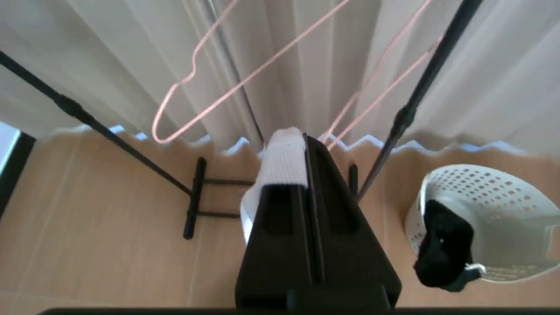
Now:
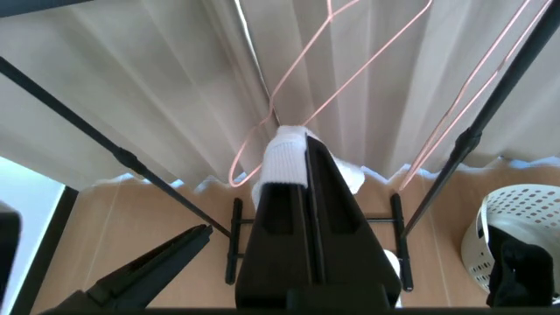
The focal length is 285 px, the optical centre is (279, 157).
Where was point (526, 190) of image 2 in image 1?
[466, 170]
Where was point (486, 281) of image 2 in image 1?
[418, 248]
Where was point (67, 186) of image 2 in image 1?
[23, 133]
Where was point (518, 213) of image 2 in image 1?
[459, 191]
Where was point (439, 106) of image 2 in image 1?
[399, 82]
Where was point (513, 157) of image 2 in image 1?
[466, 141]
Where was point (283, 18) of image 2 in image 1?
out of view
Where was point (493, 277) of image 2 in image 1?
[423, 246]
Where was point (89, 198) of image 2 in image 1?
[48, 147]
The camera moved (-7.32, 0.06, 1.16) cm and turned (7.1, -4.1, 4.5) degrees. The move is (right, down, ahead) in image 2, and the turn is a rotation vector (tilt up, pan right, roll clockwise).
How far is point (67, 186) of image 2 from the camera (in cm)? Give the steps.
Match in image 1: (23, 133)
Lens distortion: small
With the camera's turn undone = (23, 133) rotated by (-7.1, 4.1, -4.5) degrees = (58, 187)
Shift in x = 58 − 67 = -9 px, too small to triangulate
Depth ≈ 168.6 cm
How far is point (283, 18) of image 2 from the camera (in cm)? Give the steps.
Match in image 1: out of view, so can't triangulate
Depth ≈ 62.8 cm
